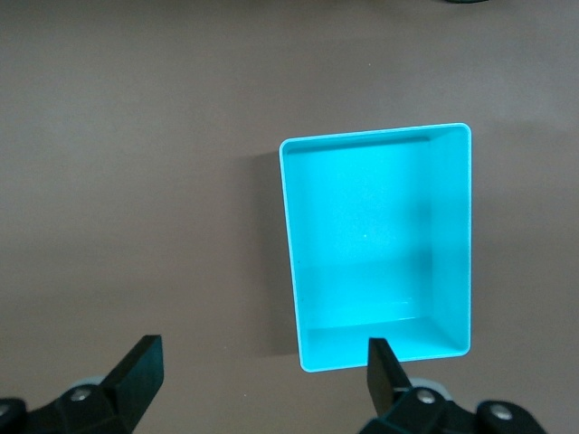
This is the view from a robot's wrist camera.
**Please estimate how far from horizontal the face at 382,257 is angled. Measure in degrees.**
1

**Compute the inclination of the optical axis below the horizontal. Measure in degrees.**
81

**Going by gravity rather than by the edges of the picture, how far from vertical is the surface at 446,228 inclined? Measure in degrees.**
1

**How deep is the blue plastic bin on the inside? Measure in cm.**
10.1

